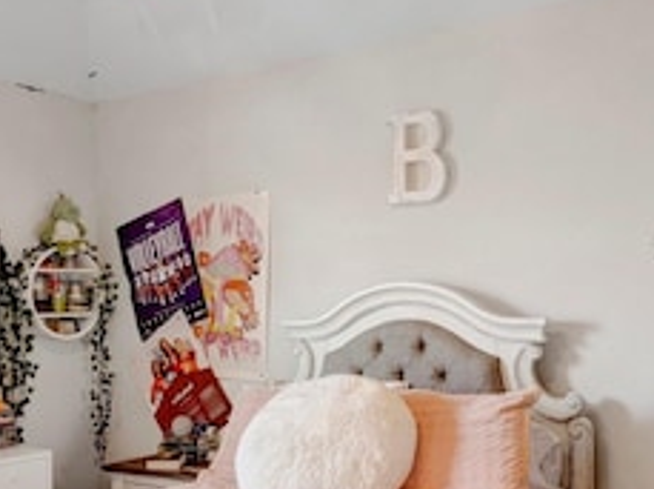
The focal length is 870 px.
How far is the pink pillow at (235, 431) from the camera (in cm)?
329.7
